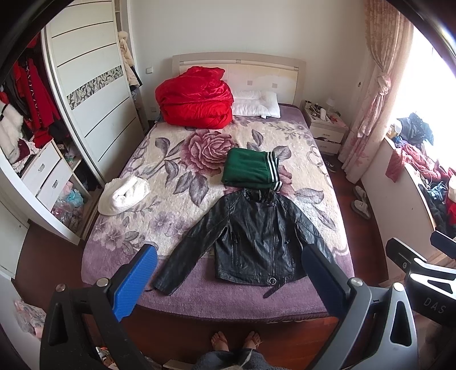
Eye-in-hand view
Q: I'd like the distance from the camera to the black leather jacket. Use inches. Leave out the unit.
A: 25.5
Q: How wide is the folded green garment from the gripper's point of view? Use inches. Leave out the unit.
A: 10.4
